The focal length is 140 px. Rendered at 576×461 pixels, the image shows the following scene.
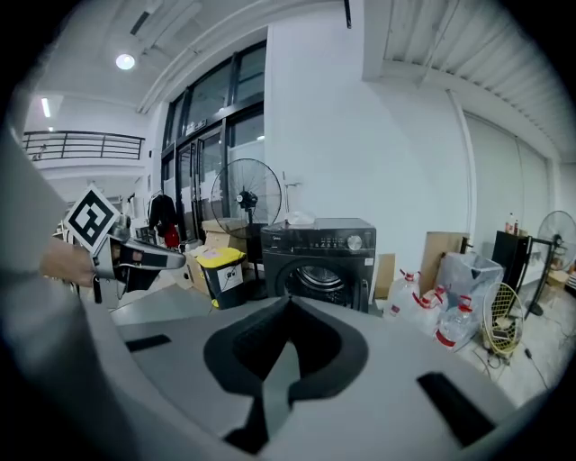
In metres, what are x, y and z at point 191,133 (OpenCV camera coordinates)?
(-2.089, -2.027, 2.140)

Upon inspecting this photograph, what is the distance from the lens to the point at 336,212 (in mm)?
1319

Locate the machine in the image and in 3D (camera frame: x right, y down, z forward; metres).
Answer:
[319,257], at (0.146, 0.135, 0.651)

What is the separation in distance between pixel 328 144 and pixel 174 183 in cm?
342.0

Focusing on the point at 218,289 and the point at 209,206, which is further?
the point at 209,206

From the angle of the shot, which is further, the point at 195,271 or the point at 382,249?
the point at 195,271

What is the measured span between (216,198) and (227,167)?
57.1 centimetres

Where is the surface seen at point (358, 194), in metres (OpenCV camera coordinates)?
(0.664, -0.344, 1.216)

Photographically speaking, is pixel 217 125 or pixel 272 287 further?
pixel 217 125

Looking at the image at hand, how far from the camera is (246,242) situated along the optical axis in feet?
6.322

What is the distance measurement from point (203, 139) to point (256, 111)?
4.033ft

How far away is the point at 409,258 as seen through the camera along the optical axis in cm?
113.4

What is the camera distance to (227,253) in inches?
48.20

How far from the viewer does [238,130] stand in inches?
77.53

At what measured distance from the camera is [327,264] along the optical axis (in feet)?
2.116

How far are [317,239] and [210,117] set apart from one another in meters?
3.056

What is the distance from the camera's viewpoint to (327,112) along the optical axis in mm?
1152

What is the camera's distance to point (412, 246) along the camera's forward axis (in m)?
1.105
